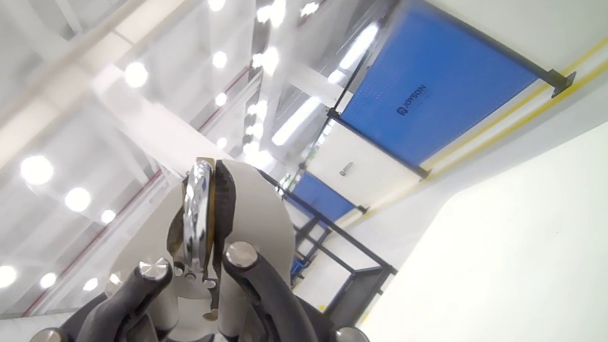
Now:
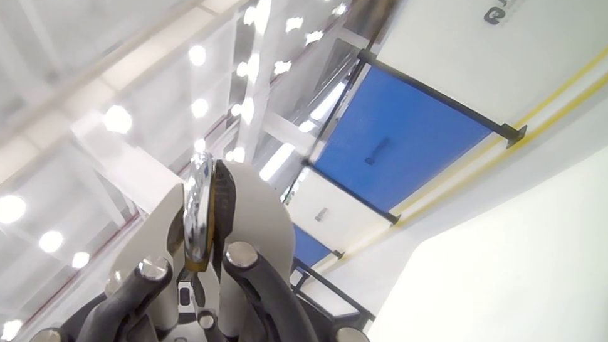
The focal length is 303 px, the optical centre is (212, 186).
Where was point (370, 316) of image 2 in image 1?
[392, 270]
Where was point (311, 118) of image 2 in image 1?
[340, 67]
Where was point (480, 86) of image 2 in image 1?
[528, 27]
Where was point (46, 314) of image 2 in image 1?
[78, 267]
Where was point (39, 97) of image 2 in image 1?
[55, 54]
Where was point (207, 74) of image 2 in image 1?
[228, 21]
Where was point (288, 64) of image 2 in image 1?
[315, 6]
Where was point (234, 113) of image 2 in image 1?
[255, 65]
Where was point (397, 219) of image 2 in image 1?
[427, 174]
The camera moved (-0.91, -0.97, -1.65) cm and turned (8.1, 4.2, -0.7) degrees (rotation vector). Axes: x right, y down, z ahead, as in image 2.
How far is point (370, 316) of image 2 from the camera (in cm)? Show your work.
Same point in image 1: (392, 270)
Lens distortion: small
With the camera's turn undone = (392, 270) rotated by (-8.1, -4.2, 0.7) degrees = (370, 316)
Shift in x = 370 - 370 = 0 px, too small to triangulate
Estimated depth ≈ 117.6 cm
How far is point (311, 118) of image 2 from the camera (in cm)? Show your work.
Same point in image 1: (340, 67)
Lens distortion: small
With the camera's turn undone = (340, 67) rotated by (-8.1, -4.2, 0.7) degrees = (311, 118)
Shift in x = 311 - 311 = 0 px, too small to triangulate
Estimated depth ≈ 612.8 cm
